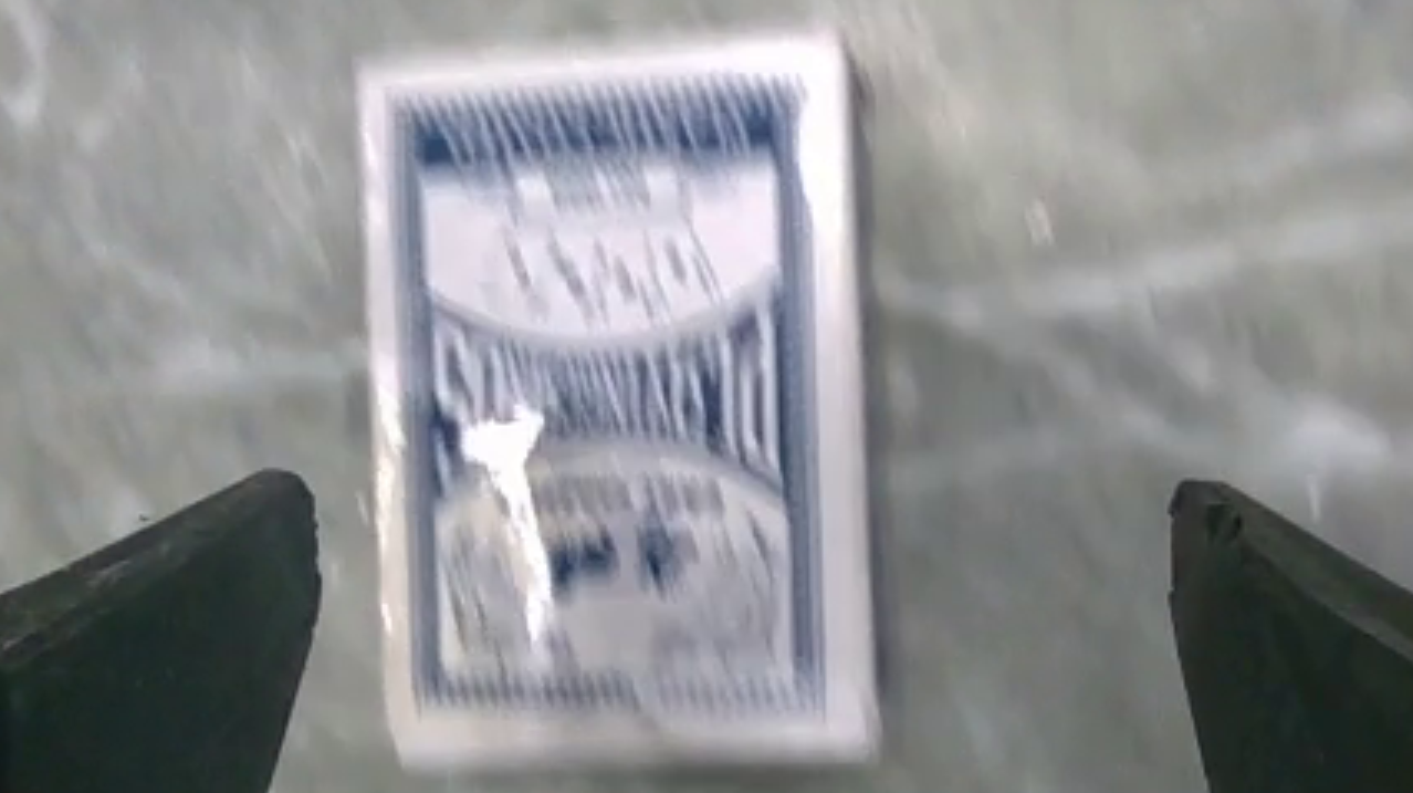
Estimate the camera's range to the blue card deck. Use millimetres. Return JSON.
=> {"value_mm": 188}
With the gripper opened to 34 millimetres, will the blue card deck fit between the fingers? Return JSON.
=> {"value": false}
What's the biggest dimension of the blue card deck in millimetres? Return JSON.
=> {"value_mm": 93}
